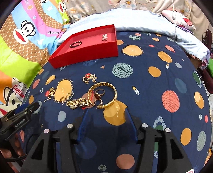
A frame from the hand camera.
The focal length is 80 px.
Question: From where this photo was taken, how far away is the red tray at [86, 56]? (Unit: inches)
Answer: approximately 8.7 inches

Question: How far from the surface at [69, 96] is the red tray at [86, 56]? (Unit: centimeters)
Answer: approximately 12.5 centimeters

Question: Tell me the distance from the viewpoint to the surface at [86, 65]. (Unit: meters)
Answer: approximately 0.223 meters

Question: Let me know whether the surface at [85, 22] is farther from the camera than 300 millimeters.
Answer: yep

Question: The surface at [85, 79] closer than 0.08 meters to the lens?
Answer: nope

